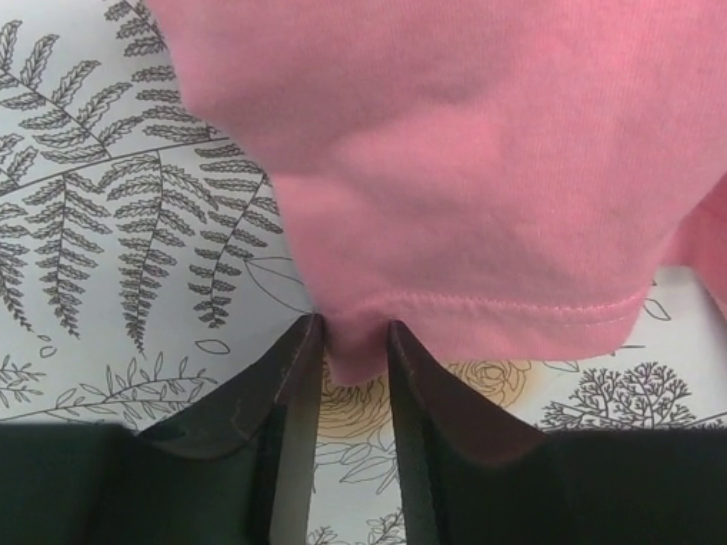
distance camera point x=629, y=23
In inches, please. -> It's roughly 3.3 inches from the lens.
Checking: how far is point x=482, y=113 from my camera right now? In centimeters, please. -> It's 10.0 centimeters away.
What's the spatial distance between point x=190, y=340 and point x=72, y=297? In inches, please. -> About 1.3 inches, straight-line.
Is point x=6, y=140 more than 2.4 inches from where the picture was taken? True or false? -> true
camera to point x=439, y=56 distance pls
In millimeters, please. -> Depth: 93 millimeters.
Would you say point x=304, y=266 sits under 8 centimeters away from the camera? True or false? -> false
